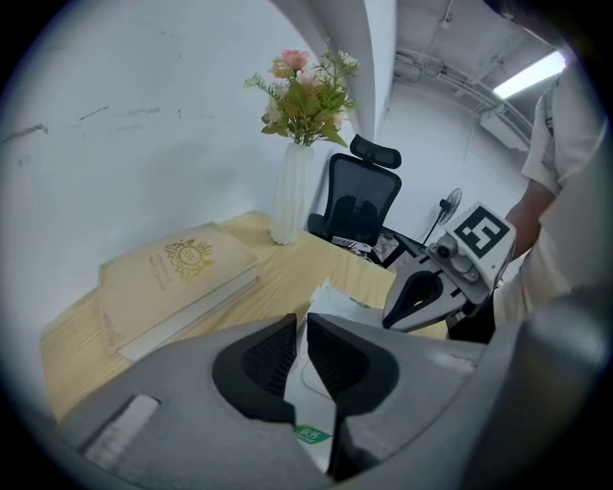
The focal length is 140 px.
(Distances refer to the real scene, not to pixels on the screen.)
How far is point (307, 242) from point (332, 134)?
249 mm

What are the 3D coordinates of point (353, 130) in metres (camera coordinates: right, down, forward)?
(0.446, -1.094, 1.132)

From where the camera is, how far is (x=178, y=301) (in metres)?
0.12

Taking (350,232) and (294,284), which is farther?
(350,232)

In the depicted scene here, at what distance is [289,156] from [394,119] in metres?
3.56

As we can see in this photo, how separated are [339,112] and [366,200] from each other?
0.86 metres

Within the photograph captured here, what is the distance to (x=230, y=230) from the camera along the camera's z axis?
13.03 inches

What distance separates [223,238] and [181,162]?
6.54 inches

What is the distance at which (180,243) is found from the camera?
18.9 centimetres

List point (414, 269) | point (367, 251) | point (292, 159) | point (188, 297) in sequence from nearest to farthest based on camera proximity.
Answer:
point (188, 297) < point (414, 269) < point (292, 159) < point (367, 251)

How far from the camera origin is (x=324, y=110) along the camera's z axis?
0.559 feet

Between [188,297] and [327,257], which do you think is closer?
[188,297]

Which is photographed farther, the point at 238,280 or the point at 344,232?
the point at 344,232

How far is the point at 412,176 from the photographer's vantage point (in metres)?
2.39

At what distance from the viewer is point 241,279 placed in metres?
0.19

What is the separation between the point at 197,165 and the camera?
0.22 metres

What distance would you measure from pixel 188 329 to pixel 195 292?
0.178 ft

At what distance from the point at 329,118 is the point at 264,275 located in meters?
0.29

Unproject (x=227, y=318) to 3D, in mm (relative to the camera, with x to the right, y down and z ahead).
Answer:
(-107, 100, 170)

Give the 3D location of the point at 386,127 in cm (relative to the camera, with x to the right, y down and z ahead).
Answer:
(164.4, -239.9, 224.7)

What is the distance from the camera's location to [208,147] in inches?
8.88

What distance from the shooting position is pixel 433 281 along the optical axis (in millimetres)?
152

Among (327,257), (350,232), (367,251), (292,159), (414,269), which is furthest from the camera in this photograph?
(350,232)
